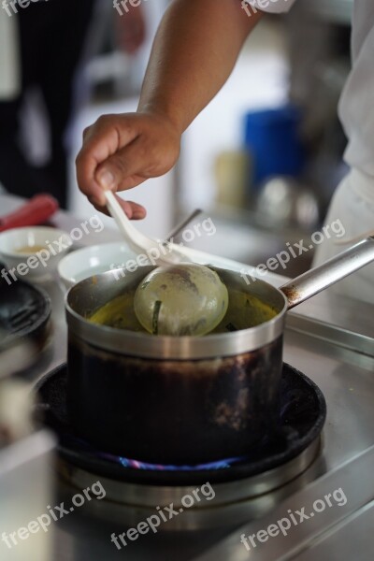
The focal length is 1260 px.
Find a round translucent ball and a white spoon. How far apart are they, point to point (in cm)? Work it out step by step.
Round translucent ball: at (180, 300), depth: about 96.4 cm
White spoon: at (137, 236), depth: about 102.9 cm
Offset across the image: about 6.3 cm
Depth offset = 102.9 - 96.4 = 6.5 cm
Distance = sqrt(offset across the image^2 + depth offset^2) = sqrt(6.3^2 + 6.5^2) = 9.1 cm
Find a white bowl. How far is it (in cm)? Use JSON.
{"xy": [93, 261], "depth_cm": 128.3}
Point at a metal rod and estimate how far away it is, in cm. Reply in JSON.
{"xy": [182, 224], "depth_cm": 126.0}
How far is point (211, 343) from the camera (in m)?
0.90
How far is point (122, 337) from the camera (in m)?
0.90
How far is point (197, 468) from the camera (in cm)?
91.9
